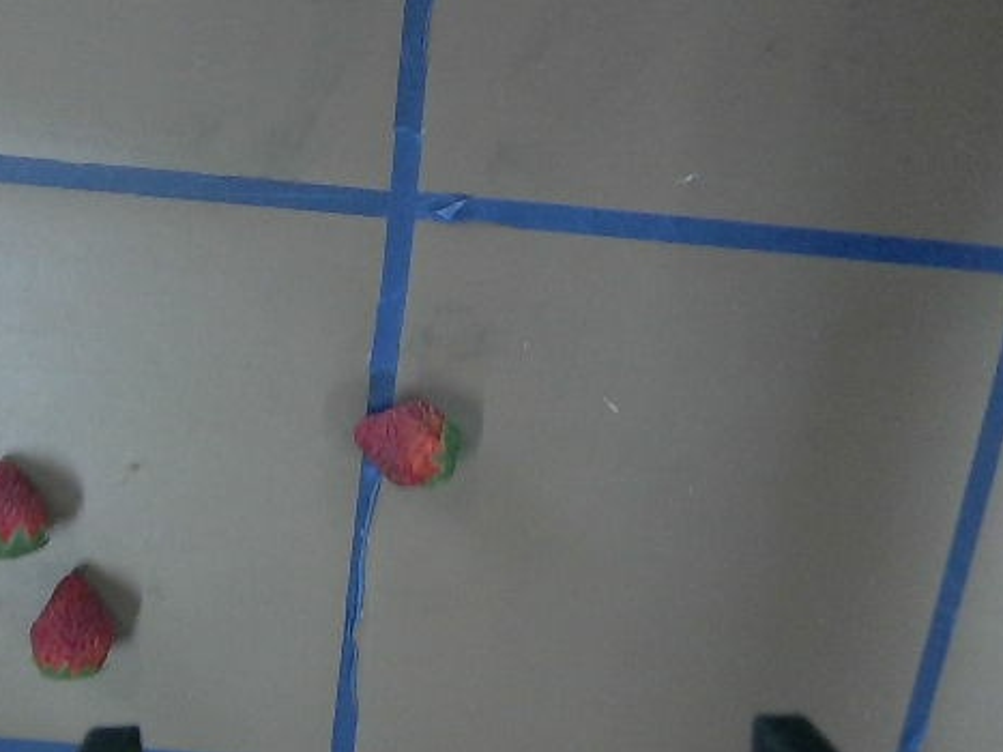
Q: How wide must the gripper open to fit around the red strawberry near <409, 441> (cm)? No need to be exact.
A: That'd be about 3 centimeters.
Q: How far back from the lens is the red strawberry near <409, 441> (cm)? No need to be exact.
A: Depth: 36 centimeters.
